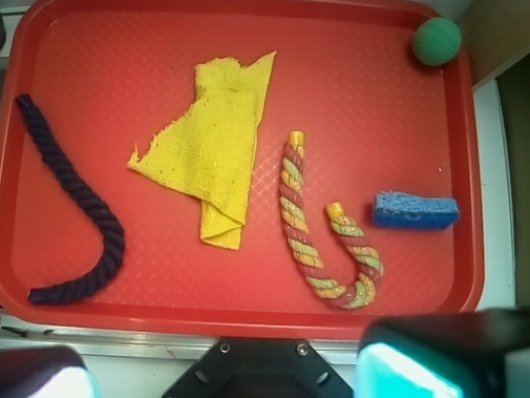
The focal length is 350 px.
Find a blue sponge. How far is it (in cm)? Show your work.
Position in the image: (398, 209)
Opposite edges: (374, 208), (459, 214)
Apparent size = sqrt((459 - 374)^2 + (214 - 208)^2) = 85 px
Real size ≈ 7.3 cm
Distance = focal length * real size / apparent size = 350 * 7.3 / 85 = 30.1 cm
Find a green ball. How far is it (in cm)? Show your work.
Position in the image: (438, 40)
Opposite edges: (412, 42), (461, 42)
Apparent size = 461 - 412 = 49 px
Real size ≈ 4.4 cm
Distance = focal length * real size / apparent size = 350 * 4.4 / 49 = 31.4 cm
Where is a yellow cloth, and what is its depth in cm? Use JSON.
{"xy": [202, 156], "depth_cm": 29.5}
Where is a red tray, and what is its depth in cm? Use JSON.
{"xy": [106, 56], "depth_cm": 31.7}
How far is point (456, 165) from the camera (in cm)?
30.8
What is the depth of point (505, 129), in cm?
32.5
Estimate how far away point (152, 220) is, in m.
0.301
